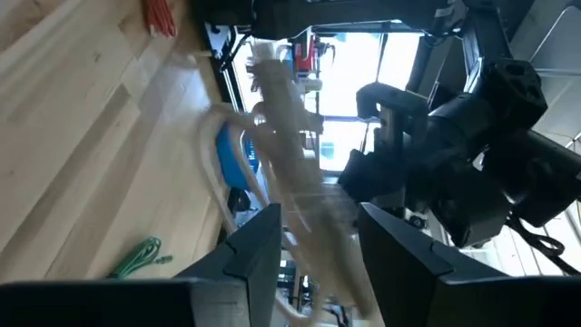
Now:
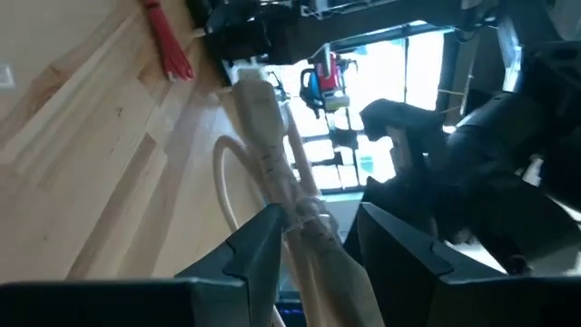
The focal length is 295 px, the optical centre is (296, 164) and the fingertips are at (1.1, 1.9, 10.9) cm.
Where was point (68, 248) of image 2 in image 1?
[33, 186]
